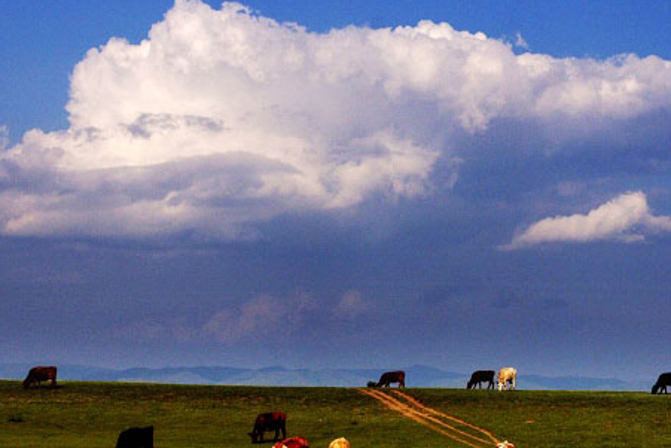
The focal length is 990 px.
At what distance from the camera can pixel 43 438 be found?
65.3 meters

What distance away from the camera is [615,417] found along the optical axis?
246ft

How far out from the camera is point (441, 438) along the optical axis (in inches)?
2541

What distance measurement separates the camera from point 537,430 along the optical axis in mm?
67626

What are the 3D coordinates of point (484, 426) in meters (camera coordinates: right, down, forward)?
(10.63, 14.42, 71.05)

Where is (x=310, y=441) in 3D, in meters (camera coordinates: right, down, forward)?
(-1.58, 13.79, 63.75)

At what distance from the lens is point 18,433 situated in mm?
67721

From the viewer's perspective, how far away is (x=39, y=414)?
78.6m

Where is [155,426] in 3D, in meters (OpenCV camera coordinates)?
(-13.20, 14.84, 73.97)

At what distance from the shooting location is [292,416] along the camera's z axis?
77.8 m

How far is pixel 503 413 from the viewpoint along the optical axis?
7851cm

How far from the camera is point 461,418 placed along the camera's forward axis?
2992 inches
